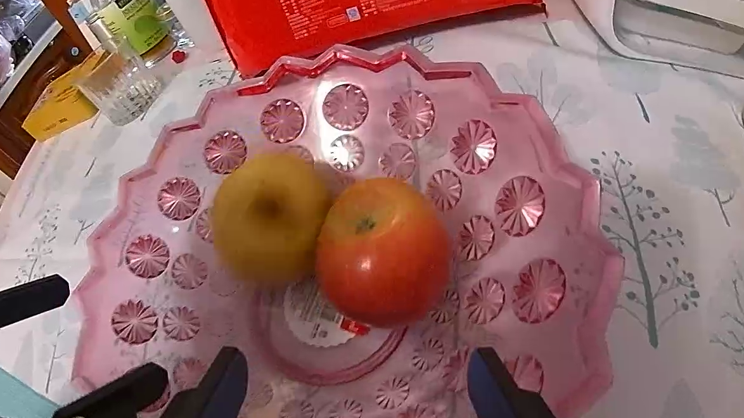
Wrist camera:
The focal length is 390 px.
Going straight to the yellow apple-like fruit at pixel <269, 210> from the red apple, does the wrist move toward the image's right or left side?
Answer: left
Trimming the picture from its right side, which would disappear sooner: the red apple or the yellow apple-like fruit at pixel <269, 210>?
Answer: the red apple
